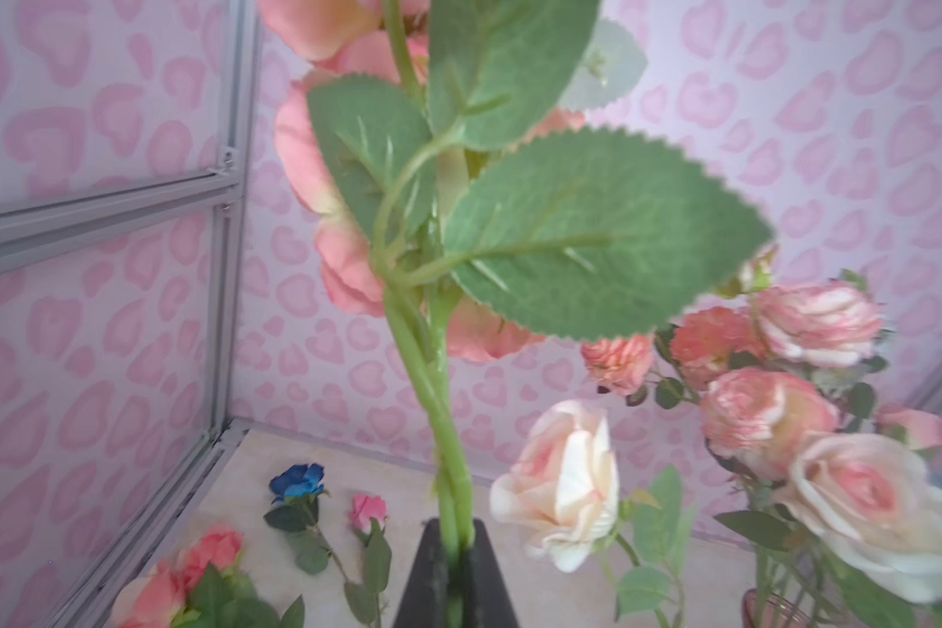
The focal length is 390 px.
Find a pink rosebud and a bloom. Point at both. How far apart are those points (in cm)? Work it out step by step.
Pink rosebud: pixel (619, 360), depth ≈ 34.6 cm
Bloom: pixel (557, 491), depth ≈ 19.7 cm
Gap in the image plane ≈ 10.5 cm
Depth gap = 34.6 - 19.7 = 14.9 cm
Total distance = √(gap in the image plane² + depth gap²) = √(10.5² + 14.9²) = 18.2 cm
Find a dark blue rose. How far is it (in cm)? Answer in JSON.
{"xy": [302, 476], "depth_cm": 56.7}
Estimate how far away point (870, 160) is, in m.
0.559
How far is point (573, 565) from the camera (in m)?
0.199
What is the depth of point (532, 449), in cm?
22.6
